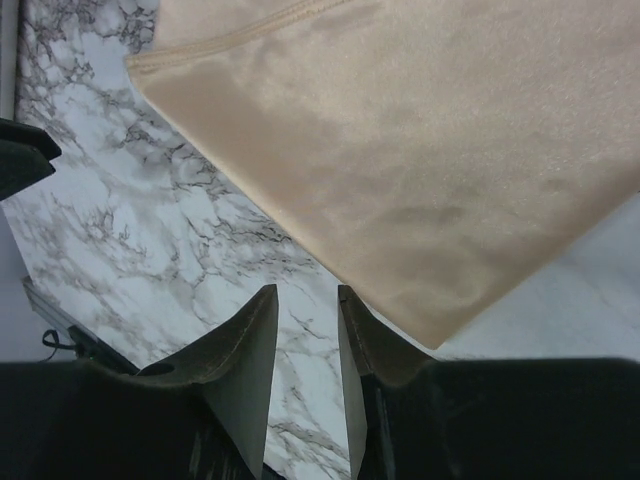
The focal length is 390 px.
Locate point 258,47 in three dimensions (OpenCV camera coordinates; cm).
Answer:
(-3.2, -9.7, 19.5)

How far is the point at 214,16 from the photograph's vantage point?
20.4 cm

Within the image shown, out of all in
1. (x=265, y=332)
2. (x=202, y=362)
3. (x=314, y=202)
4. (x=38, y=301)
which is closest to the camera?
(x=202, y=362)

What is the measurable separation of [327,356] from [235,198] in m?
0.12

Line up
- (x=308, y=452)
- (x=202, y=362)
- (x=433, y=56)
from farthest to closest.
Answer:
1. (x=308, y=452)
2. (x=433, y=56)
3. (x=202, y=362)

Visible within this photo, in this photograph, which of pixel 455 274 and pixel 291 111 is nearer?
pixel 455 274

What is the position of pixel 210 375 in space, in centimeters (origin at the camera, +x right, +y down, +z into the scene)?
(-2.0, 2.3, 6.8)

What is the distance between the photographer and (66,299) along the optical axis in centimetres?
59.7

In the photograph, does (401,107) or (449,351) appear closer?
(401,107)

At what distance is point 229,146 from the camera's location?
20.9 centimetres

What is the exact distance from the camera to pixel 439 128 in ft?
0.51

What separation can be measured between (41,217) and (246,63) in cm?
47.2

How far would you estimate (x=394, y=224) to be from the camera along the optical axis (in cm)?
18.1

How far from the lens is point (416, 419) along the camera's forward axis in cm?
3.7

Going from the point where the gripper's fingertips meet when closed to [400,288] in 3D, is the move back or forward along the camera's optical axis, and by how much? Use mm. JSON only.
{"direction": "forward", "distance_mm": 35}

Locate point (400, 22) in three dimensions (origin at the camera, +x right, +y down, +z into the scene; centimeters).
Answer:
(3.0, -8.5, 15.1)

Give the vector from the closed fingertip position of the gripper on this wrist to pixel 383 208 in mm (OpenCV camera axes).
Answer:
(34, -35, 34)

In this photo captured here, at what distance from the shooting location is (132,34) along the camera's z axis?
26.1cm

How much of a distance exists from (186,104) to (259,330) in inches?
6.39

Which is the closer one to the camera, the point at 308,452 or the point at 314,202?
the point at 314,202

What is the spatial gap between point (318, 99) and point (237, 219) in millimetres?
110

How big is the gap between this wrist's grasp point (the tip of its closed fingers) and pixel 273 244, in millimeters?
107

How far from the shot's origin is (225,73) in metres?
0.21

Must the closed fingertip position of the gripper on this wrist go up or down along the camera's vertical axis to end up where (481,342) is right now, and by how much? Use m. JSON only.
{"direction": "down", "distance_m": 0.028}

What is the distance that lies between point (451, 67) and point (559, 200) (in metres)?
0.06

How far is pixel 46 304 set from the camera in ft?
2.25

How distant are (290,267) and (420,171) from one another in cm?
11.3
